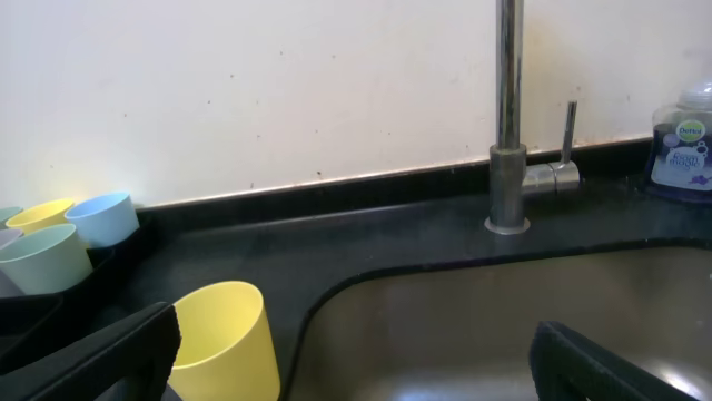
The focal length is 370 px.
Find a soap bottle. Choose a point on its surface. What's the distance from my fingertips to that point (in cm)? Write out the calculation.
Where the fingertips would meet: at (355, 333), depth: about 9.7 cm
Soap bottle: at (679, 170), depth: about 39.2 cm
Forward = object depth - fingertip depth = 39.2 - 9.7 = 29.5 cm
Right of the fingertips: about 35.2 cm
Down from the fingertips: about -7.0 cm
Straight-line distance = sqrt(forward^2 + right^2 + down^2) = sqrt(29.5^2 + 35.2^2 + (-7.0)^2) = 46.5 cm
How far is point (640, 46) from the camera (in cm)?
40.9
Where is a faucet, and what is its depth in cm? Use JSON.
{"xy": [517, 179], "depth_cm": 36.8}
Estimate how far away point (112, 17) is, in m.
0.430
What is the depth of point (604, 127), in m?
0.449
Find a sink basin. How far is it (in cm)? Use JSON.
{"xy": [418, 338], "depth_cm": 39.9}
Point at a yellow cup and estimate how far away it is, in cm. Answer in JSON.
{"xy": [226, 361], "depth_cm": 21.0}
